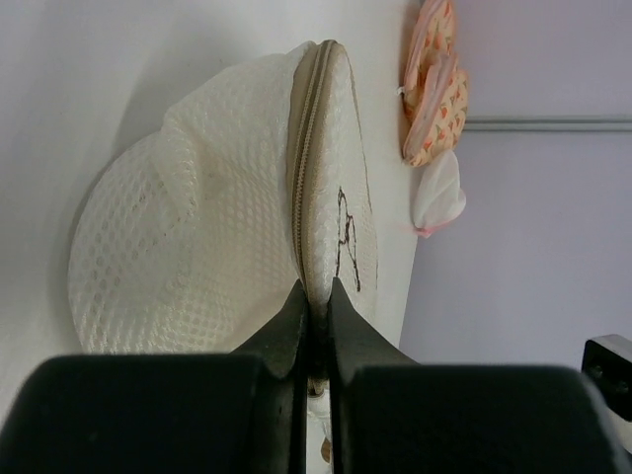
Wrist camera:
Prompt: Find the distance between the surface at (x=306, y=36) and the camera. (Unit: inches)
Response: 11.6 inches

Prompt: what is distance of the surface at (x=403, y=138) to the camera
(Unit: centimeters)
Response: 60.2 centimeters

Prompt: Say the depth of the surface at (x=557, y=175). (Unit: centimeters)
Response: 81.0 centimeters

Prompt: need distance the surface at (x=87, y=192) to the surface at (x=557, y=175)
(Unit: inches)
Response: 35.1 inches

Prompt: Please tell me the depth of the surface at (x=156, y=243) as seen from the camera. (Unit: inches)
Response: 6.5 inches

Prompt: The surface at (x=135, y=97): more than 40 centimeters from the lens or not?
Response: no

